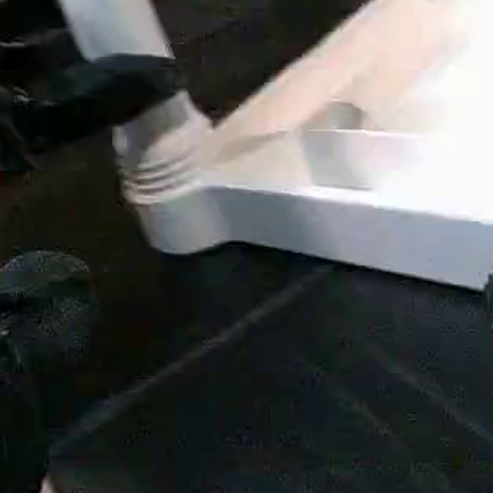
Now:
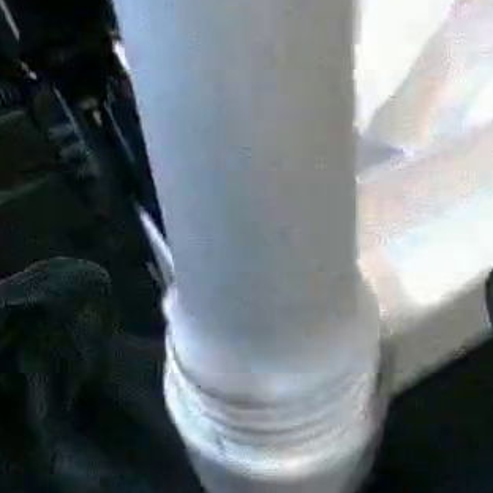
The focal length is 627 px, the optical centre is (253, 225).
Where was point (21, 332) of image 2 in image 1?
on the gripper
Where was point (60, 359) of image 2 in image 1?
on the gripper
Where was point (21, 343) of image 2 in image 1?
on the gripper
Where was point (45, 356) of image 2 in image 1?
on the gripper
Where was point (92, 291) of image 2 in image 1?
on the gripper
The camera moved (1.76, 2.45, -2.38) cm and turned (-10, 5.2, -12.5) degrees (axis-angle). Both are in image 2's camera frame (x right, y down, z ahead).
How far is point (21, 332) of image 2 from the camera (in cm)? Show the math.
In image 1: it moves with the camera, so can't triangulate
Depth by eye ≈ 7.4 cm
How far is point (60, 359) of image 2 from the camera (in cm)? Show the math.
In image 1: it moves with the camera, so can't triangulate
Depth by eye ≈ 8.2 cm
